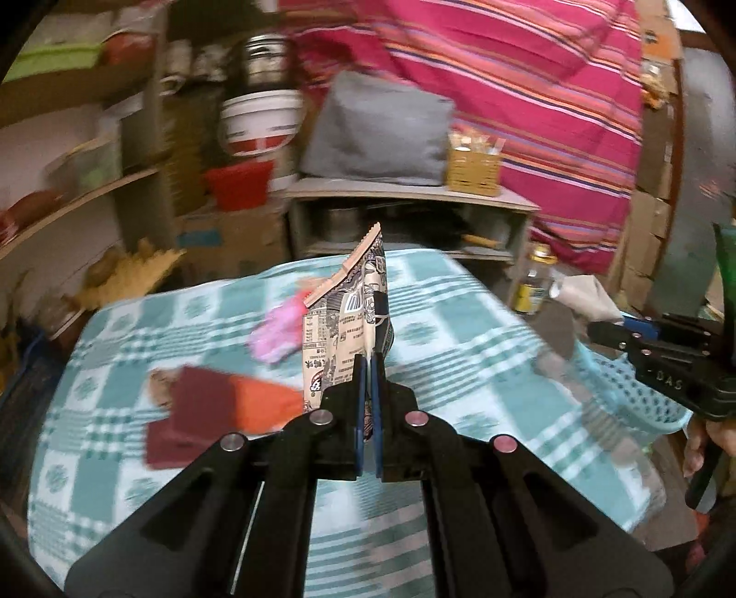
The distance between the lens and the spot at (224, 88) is 28.4 inches.
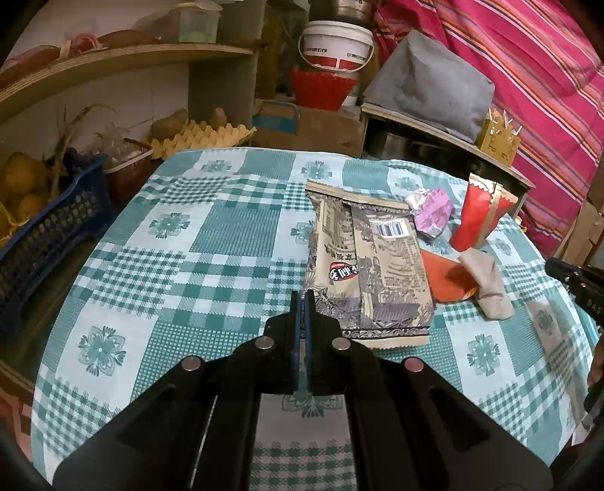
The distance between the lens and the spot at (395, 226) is 6.9 inches.
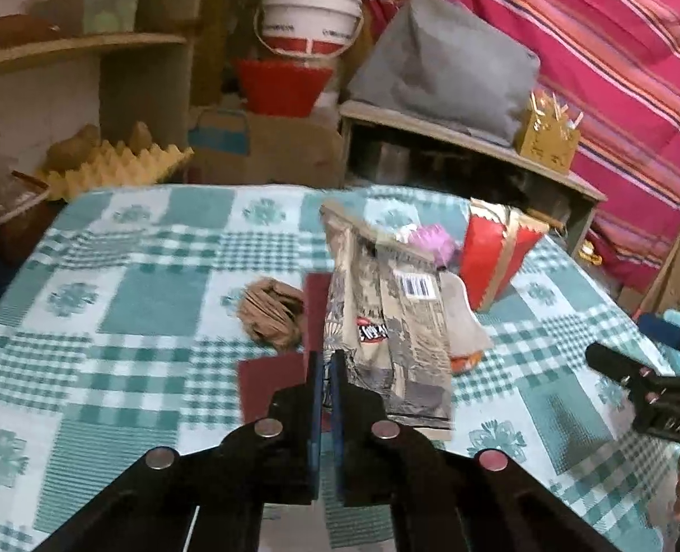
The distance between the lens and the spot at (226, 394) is 7.7 inches.
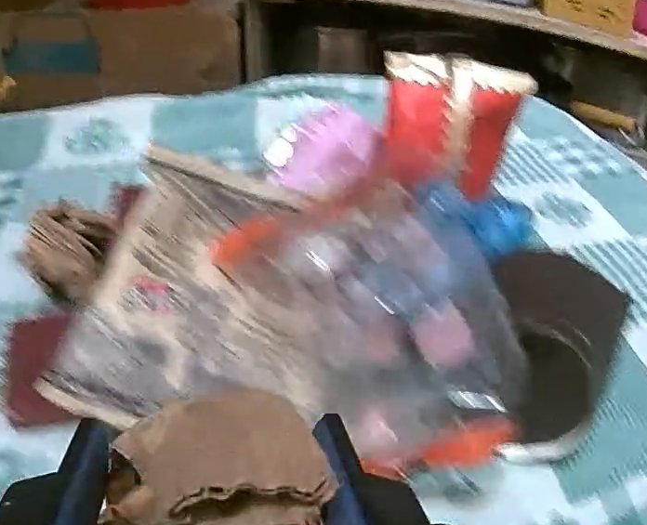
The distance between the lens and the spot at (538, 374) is 7.1 inches.
